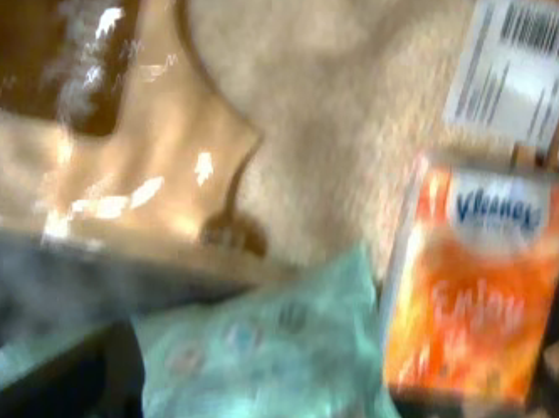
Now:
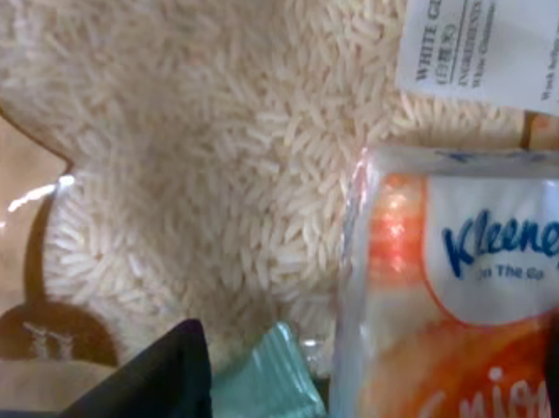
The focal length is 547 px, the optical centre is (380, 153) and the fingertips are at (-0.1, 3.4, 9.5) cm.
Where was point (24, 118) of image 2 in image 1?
[239, 110]
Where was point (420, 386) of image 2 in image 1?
[436, 275]
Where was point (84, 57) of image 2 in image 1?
[274, 82]
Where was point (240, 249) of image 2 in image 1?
[344, 197]
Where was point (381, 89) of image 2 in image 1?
[434, 119]
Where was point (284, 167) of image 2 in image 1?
[374, 154]
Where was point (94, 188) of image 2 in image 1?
[271, 153]
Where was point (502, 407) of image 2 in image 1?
[483, 301]
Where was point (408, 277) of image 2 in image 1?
[436, 217]
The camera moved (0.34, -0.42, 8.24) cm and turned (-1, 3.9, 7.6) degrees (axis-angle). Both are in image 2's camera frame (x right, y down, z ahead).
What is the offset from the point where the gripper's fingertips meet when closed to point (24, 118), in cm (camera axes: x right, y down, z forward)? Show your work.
Same point in image 1: (239, 110)
Lens distortion: small
With the camera's turn undone = (239, 110) rotated by (1, -3.9, -7.6) degrees = (193, 121)
Disparity in x = 193 − 24 = 169 px
Pixels from centre = 193 − 380 = -187 px
Depth = (focal length × move right − pixels from centre × move ahead) ÷ disparity = (547 × 0.34 − (-187) × 8.24) ÷ 169 = (185.98 − (-1540.88)) ÷ 169 = 1726.86 ÷ 169 = 10.2 cm
Right of the camera = (x − centre x) × depth ÷ focal length = (24 − 380) × 10.2 ÷ 547 = -6.6 cm
Down from the camera = (y − centre y) × depth ÷ focal length = (118 − 153) × 10.2 ÷ 547 = -0.7 cm
From the fingertips = (right, down, depth) − fingertips = (-6.6, -0.7, 10.2) − (-0.1, 3.4, 9.5) = (-6.5, -4.1, 0.7) cm
Between the fingers? no
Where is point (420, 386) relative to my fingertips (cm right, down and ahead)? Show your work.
Same point in image 1: (436, 275)
Lens distortion: small
With the camera's turn undone = (436, 275) rotated by (1, -3.9, -7.6) degrees = (413, 258)
Disparity in y = 258 − 386 = -128 px
Pixels from centre = 258 − 153 = 105 px
Depth = (focal length × move down − pixels from centre × move ahead) ÷ disparity = (547 × (-0.42) − 105 × 8.24) ÷ (-128) = (-229.74 − 865.2) ÷ (-128) = -1094.94 ÷ (-128) = 8.6 cm
Right of the camera = (x − centre x) × depth ÷ focal length = (420 − 380) × 8.6 ÷ 547 = 0.6 cm
Down from the camera = (y − centre y) × depth ÷ focal length = (386 − 153) × 8.6 ÷ 547 = 3.7 cm
From the fingertips = (right, down, depth) − fingertips = (0.6, 3.7, 8.6) − (-0.1, 3.4, 9.5) = (0.7, 0.3, -0.9) cm
Between the fingers? yes
